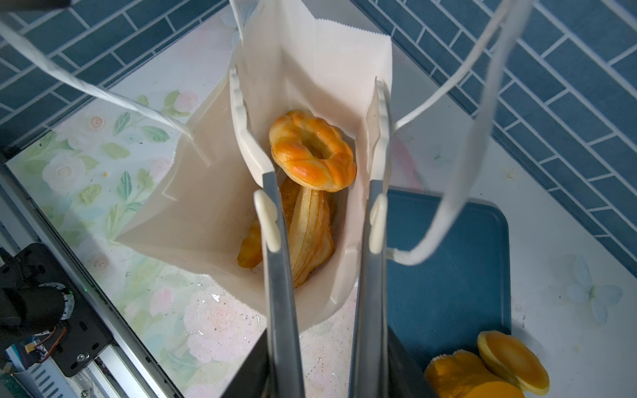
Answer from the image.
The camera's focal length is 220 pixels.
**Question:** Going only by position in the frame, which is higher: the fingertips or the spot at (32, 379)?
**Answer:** The fingertips are higher in the frame.

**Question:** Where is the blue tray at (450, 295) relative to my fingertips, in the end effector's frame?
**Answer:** Go 22.7 centimetres to the right, 22.0 centimetres down and 22.9 centimetres forward.

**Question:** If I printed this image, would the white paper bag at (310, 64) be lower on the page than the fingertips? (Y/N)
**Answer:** N.

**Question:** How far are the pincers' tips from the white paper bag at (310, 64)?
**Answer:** 19.6 centimetres away.

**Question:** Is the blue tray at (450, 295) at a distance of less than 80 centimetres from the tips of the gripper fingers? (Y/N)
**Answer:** Y

